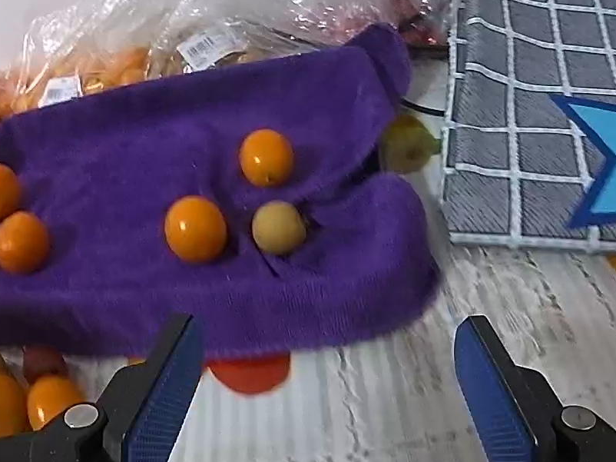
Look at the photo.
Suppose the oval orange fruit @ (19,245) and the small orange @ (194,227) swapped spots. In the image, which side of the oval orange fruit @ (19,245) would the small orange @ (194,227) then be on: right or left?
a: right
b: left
b
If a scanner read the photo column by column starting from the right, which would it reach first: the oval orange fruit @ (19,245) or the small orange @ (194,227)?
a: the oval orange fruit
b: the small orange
b
